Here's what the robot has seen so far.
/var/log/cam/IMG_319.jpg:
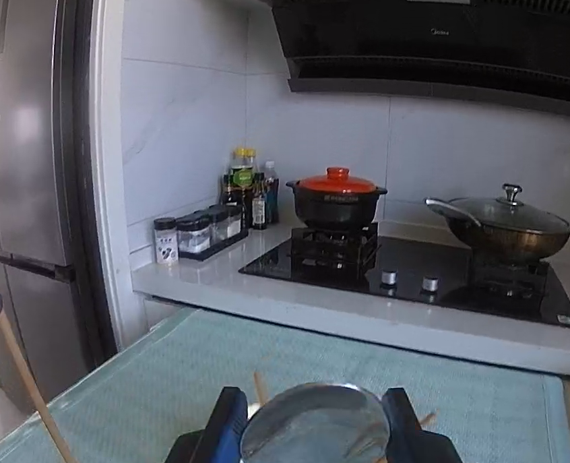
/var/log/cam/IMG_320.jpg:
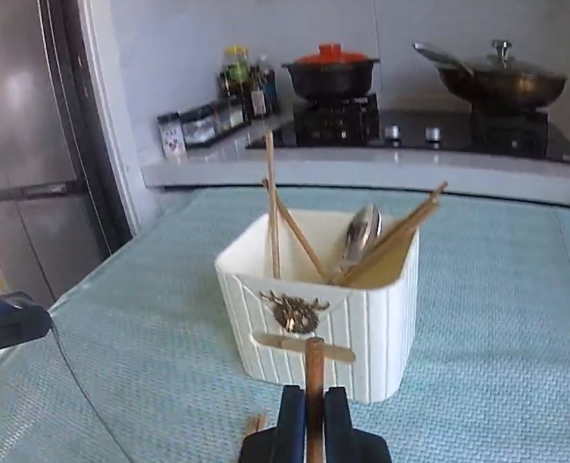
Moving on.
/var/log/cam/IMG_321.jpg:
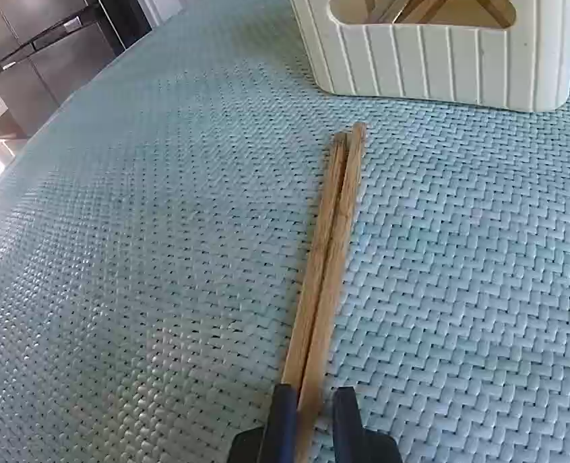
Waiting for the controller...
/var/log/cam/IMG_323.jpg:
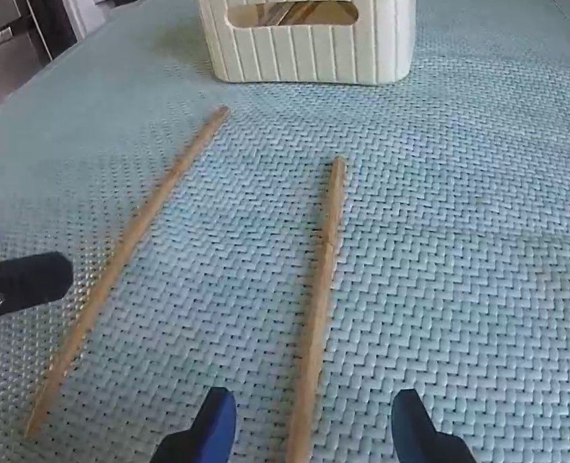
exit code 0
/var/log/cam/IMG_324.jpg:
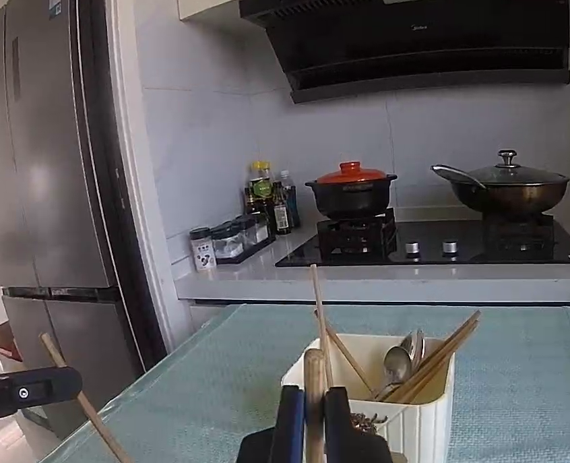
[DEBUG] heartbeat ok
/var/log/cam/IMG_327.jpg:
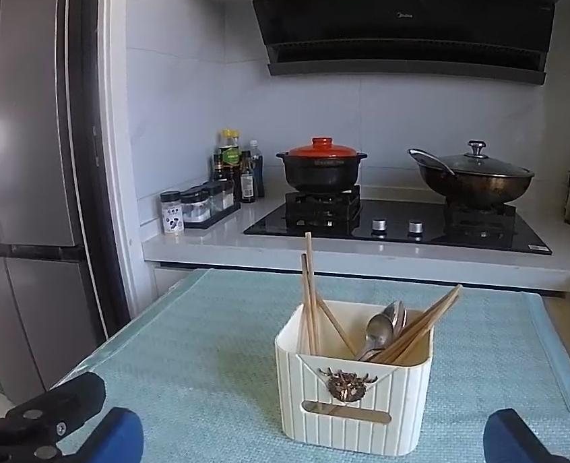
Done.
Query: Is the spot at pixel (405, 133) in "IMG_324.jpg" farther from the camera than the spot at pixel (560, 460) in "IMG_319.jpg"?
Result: yes
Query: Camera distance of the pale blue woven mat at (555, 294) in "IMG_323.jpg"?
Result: about 0.150 meters
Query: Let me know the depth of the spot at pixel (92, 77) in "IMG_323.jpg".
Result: about 0.419 meters
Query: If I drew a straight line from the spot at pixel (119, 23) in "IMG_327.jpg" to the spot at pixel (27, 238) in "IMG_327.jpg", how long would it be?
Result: about 0.687 meters
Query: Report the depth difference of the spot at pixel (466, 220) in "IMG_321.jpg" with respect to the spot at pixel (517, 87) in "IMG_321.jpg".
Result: about -0.025 meters
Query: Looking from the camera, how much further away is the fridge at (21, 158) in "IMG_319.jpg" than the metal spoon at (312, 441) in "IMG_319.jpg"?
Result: about 0.884 meters
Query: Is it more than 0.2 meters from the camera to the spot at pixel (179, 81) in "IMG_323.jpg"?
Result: yes
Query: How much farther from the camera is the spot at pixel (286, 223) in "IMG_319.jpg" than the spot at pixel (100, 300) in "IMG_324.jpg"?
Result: 0.248 meters
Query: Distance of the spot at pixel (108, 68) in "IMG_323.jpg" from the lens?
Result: about 0.425 meters
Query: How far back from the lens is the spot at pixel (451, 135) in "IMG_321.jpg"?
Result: about 0.196 meters
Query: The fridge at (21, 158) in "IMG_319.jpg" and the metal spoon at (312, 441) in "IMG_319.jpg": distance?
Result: about 1.186 meters
